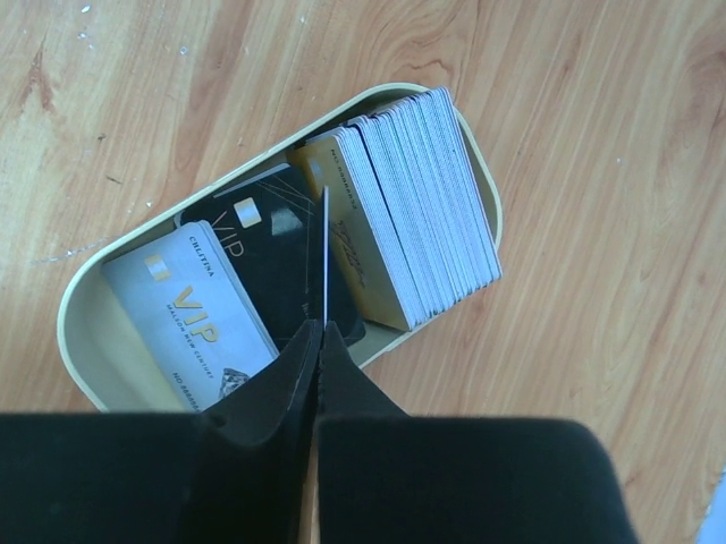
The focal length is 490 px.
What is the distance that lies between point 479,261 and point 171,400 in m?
0.155

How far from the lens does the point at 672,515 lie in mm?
376

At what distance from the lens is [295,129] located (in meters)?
0.232

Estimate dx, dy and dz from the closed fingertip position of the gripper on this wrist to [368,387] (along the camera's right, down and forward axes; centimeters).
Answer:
(1.4, 0.3, -5.5)

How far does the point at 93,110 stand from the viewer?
20.1cm

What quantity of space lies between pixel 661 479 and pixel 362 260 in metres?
0.312

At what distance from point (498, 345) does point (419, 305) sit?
4.41 inches

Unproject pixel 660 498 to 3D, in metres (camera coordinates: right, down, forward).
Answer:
(0.219, 0.167, 0.369)

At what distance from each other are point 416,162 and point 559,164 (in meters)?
0.135

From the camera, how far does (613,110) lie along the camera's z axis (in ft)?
0.971

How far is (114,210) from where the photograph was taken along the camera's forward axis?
210 mm

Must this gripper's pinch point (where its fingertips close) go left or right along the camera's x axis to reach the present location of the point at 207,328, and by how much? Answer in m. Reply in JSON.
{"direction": "left", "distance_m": 0.054}

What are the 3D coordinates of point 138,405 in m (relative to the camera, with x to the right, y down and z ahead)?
(-0.098, 0.058, 0.208)

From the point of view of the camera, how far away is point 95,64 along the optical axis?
0.198 metres

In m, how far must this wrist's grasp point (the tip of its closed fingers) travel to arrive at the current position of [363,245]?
0.063

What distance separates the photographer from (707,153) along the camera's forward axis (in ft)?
1.076

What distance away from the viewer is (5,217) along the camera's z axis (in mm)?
195

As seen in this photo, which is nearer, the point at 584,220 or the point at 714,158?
the point at 584,220

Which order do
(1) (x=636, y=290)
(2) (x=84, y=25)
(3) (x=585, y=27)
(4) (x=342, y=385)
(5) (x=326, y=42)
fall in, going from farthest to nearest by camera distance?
(1) (x=636, y=290), (3) (x=585, y=27), (5) (x=326, y=42), (2) (x=84, y=25), (4) (x=342, y=385)

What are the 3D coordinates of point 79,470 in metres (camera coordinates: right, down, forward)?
(-0.018, 0.013, 0.030)

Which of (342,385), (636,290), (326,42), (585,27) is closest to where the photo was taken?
(342,385)

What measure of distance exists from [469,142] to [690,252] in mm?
216

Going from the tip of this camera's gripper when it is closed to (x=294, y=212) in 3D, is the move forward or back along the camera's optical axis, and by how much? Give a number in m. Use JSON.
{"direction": "forward", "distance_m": 0.062}

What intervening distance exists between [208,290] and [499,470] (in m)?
0.184

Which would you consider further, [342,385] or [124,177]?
[124,177]

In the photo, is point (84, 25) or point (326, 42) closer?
point (84, 25)

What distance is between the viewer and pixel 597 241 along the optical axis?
30.8 cm
